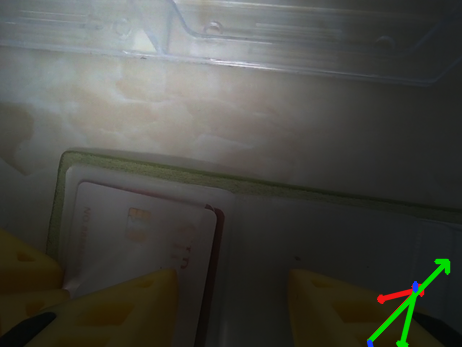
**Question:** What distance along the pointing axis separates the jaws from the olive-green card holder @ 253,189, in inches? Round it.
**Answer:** 1 inch

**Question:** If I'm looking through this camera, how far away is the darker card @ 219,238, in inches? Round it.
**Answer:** 4 inches

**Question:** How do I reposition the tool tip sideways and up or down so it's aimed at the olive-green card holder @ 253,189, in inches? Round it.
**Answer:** right by 0 inches; up by 1 inch

